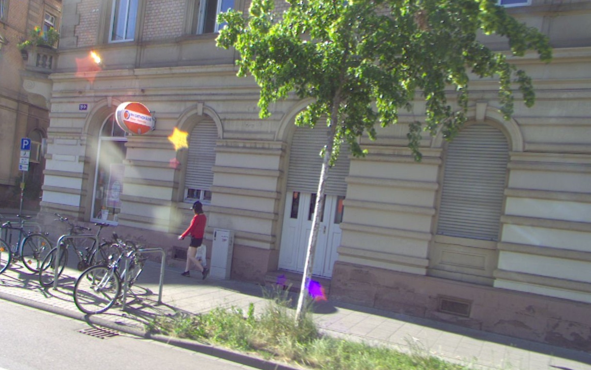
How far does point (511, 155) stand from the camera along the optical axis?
29.8ft

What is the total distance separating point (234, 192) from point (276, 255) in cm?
163

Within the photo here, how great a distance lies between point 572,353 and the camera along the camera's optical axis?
8.04m

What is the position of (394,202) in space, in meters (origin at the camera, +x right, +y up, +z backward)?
(1.80, -0.33, -9.75)

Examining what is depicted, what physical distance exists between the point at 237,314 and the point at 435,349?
9.39 feet

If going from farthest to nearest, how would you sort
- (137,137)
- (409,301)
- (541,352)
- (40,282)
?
(137,137) → (409,301) → (541,352) → (40,282)

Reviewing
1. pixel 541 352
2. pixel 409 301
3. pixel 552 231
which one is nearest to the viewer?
pixel 541 352

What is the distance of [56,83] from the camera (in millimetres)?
13826

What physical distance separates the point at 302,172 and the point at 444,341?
179 inches

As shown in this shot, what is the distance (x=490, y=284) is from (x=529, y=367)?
2239mm

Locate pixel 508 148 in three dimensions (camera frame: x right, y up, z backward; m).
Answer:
(3.65, 0.59, -9.47)

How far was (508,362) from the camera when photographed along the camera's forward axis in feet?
23.1

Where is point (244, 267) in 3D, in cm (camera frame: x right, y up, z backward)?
(-112, -171, -1072)

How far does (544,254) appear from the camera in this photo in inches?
341

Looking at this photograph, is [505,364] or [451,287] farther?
[451,287]

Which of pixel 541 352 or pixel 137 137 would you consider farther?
pixel 137 137

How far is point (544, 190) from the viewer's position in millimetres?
8805

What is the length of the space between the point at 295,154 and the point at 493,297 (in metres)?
4.68

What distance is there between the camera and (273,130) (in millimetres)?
10883

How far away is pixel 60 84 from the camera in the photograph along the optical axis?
543 inches

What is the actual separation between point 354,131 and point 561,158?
3.61 m

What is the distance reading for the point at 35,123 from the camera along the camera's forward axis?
97.5 ft

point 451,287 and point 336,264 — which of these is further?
point 336,264
